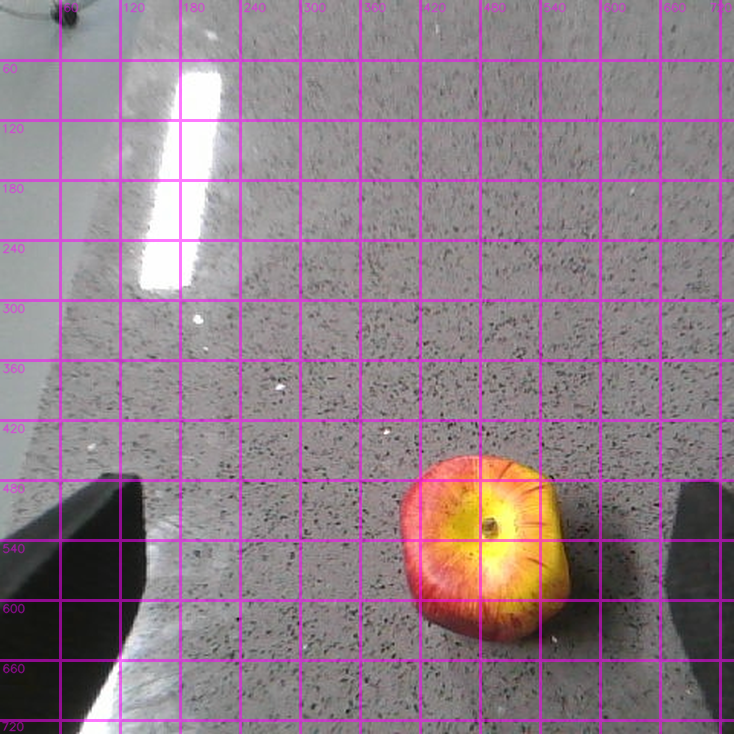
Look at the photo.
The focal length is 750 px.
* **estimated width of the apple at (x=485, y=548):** 60 mm
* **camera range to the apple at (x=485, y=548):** 285 mm
